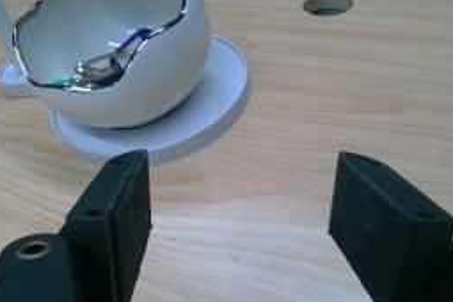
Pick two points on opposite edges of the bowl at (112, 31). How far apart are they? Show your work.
Real span ≈ 13.7 cm
Opposite edges: (13, 40), (210, 40)
Apparent span = 210 - 13 = 197 px
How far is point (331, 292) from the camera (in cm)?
19.8
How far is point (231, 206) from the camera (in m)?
0.245
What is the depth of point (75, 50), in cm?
31.4
